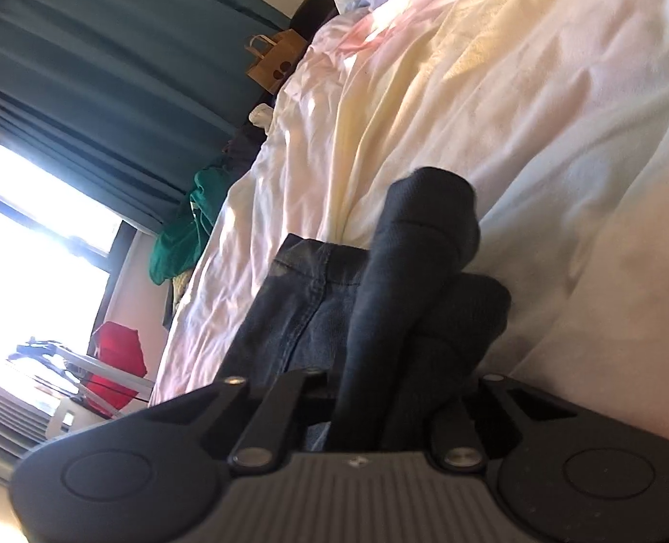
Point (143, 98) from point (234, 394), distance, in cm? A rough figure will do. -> Looks like 174 centimeters.
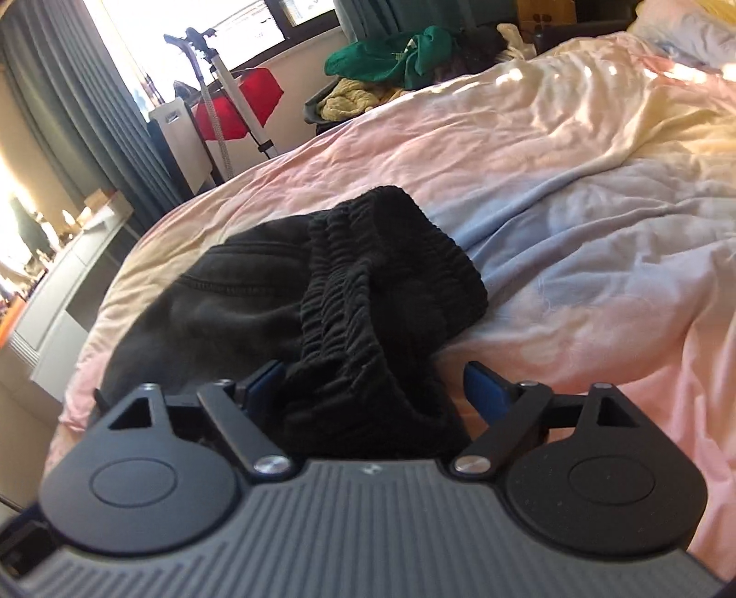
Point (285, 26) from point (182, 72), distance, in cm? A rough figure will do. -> Looks like 64 centimeters.
